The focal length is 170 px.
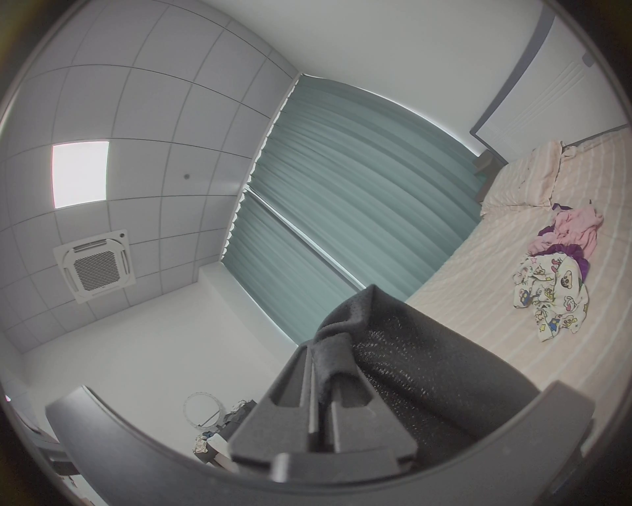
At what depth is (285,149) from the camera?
1.95 metres

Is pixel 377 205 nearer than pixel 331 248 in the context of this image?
Yes

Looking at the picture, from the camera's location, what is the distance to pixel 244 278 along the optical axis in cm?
283.8

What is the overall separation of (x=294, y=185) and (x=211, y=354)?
265.3cm

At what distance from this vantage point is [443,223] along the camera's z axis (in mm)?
1365

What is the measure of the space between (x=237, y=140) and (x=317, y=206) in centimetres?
132.8

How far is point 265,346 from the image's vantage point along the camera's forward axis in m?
2.31

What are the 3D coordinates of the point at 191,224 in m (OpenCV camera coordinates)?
(-1.743, -0.409, 2.055)

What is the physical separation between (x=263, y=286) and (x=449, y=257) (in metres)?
2.52

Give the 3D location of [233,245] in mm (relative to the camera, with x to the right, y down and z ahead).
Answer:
(-1443, -135, 2815)

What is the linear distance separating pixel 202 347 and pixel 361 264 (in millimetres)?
2541

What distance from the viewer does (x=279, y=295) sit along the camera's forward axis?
2.52 metres

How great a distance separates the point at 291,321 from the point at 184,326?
1731 millimetres

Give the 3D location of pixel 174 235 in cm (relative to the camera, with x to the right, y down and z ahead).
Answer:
(-192.4, -24.4, 190.7)

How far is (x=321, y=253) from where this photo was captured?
200.9cm

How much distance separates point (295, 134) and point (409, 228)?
171.7 cm

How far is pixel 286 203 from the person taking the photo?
211.3 centimetres

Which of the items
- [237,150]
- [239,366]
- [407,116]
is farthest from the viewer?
[239,366]

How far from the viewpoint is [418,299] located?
3.792ft

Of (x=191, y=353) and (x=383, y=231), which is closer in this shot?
(x=383, y=231)

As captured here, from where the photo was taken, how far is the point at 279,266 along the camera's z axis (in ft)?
7.84

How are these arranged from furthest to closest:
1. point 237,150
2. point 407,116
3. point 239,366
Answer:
1. point 239,366
2. point 237,150
3. point 407,116

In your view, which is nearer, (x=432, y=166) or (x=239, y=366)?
(x=432, y=166)
